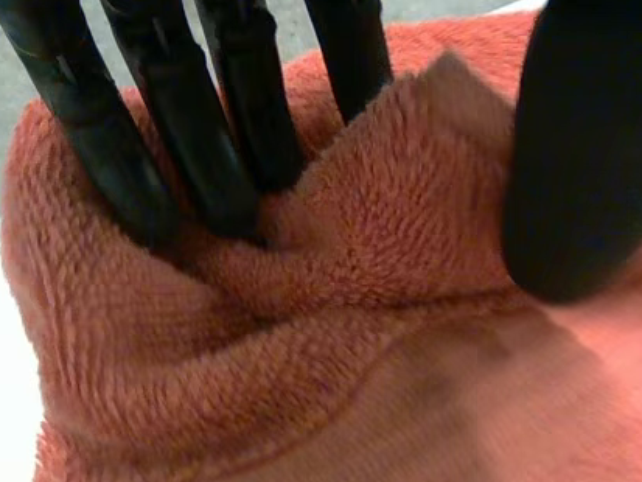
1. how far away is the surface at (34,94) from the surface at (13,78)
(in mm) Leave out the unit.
21
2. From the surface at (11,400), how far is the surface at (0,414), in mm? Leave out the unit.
9
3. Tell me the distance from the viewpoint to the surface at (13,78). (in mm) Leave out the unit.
545
